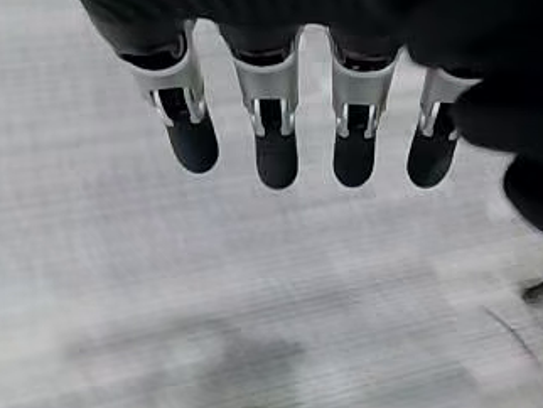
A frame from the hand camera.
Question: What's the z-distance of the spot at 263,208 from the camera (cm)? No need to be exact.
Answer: I'd say 60 cm.

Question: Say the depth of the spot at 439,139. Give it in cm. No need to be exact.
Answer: Approximately 17 cm.

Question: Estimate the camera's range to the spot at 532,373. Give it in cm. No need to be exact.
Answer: I'd estimate 55 cm.

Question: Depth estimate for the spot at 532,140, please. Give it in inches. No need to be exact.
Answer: The camera is 3 in from the spot at 532,140.

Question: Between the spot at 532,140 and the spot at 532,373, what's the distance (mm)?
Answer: About 585 mm apart.

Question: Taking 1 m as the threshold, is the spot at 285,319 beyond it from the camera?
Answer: no

